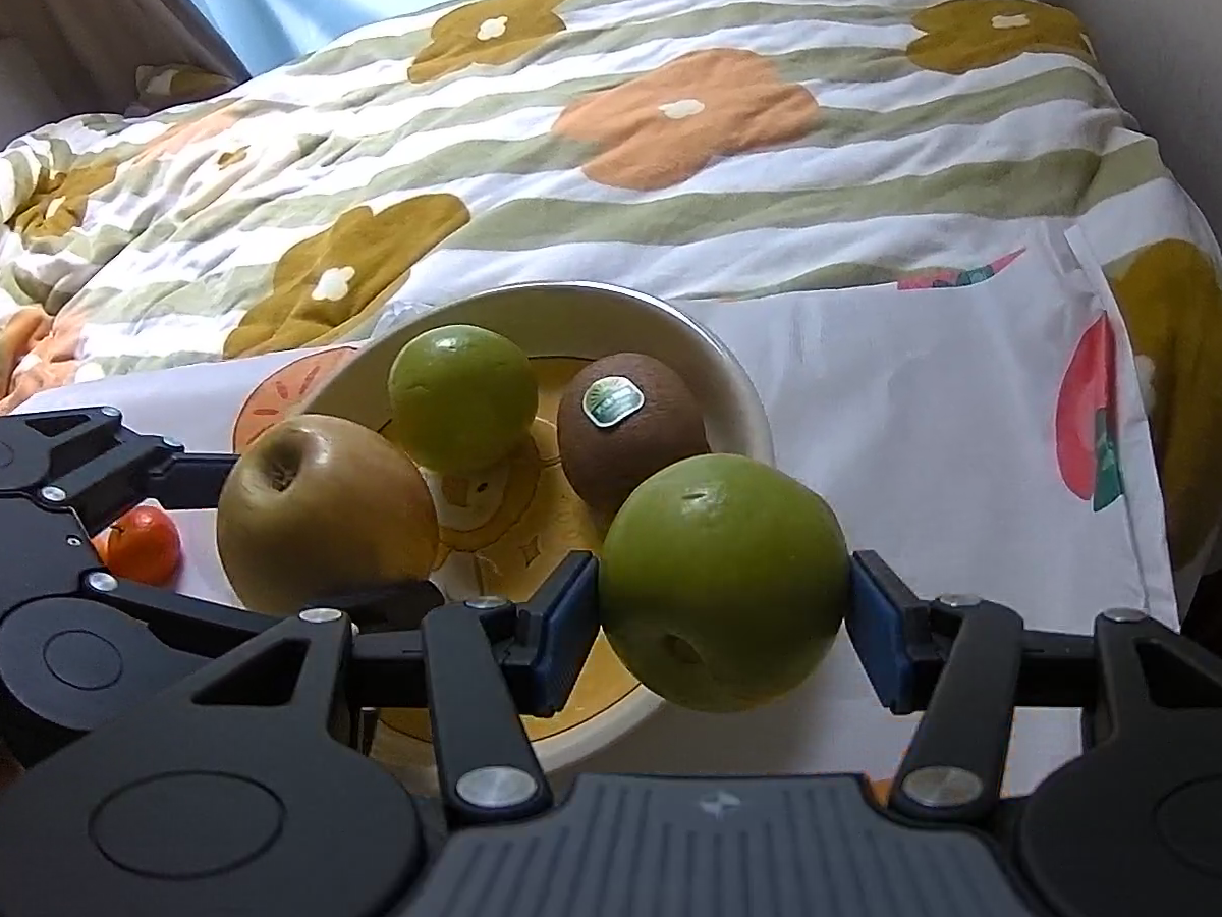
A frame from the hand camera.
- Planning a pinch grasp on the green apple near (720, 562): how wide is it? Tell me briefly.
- The green apple near (720, 562) is roughly 4.4 cm across.
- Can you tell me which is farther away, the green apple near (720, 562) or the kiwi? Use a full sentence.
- Ranking the green apple near (720, 562) and the kiwi by depth, the farther comes out as the kiwi.
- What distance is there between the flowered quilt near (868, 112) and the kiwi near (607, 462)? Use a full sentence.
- From the flowered quilt near (868, 112) to the kiwi near (607, 462) it is 62.7 cm.
